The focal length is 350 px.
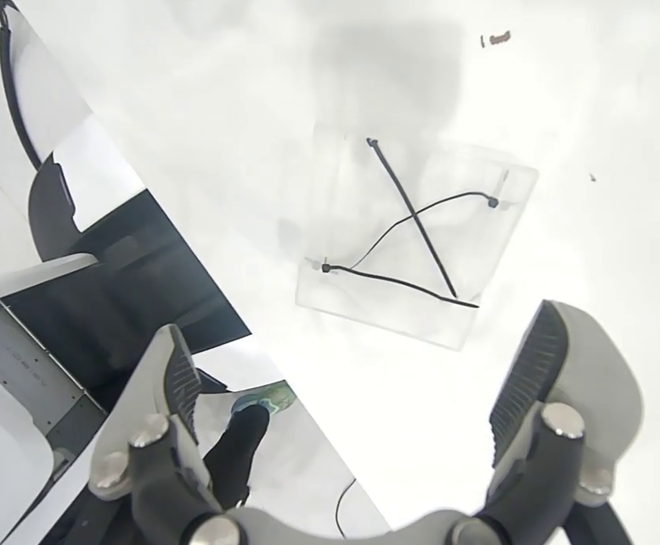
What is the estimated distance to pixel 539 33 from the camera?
0.151m

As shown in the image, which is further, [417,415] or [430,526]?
[417,415]

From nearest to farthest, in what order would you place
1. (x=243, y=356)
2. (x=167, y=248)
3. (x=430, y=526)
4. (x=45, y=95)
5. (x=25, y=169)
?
(x=430, y=526) < (x=167, y=248) < (x=243, y=356) < (x=45, y=95) < (x=25, y=169)

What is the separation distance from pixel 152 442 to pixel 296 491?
5.488 ft

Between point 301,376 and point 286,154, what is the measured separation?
0.166m

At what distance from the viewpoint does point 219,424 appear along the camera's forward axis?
1424 mm

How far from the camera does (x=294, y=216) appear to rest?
0.220 m

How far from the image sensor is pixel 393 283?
0.219 metres

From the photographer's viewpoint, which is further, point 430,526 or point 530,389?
point 530,389

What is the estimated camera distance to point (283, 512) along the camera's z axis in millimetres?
1558

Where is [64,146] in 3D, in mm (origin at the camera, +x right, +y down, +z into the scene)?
(-457, -213, 660)

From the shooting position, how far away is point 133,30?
204mm

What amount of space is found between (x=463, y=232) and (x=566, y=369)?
0.421ft

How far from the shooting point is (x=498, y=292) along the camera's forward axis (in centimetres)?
20.0

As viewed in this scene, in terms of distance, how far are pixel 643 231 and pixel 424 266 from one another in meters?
0.108

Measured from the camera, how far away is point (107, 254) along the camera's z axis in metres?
0.662

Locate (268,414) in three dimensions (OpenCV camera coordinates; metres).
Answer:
(-0.202, 0.483, 1.155)
